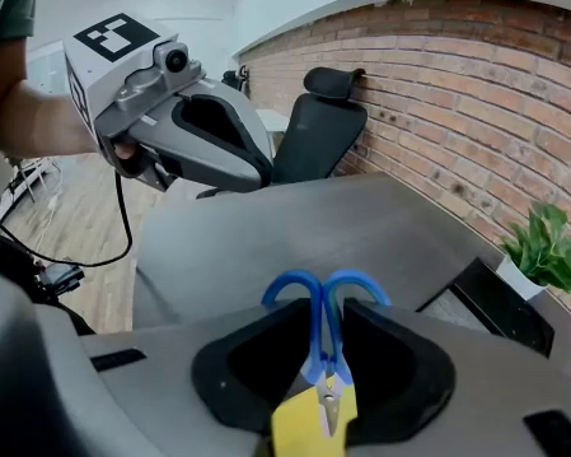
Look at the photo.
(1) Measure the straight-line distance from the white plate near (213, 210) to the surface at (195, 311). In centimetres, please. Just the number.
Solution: White plate not visible
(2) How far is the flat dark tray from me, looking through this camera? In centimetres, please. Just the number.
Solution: 17.1
